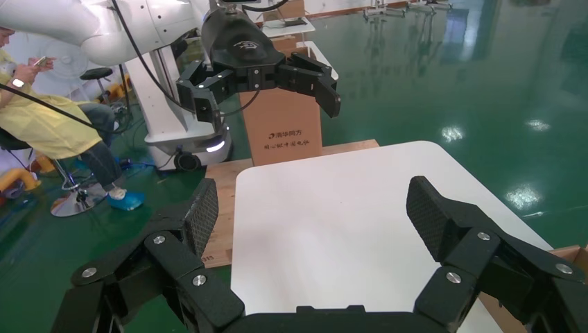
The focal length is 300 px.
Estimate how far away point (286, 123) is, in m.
1.434
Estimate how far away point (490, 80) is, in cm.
257.2
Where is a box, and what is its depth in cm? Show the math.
Location: (282, 114)
Opposite edges: (246, 130), (319, 119)
Size in pixels = sqrt((319 - 246)**2 + (130 - 119)**2) = 74 px
True size ~ 35.2 cm
Distance from the camera = focal length * true size / size in pixels = 300 * 35.2 / 74 = 142.7 cm
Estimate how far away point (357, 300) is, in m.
0.471
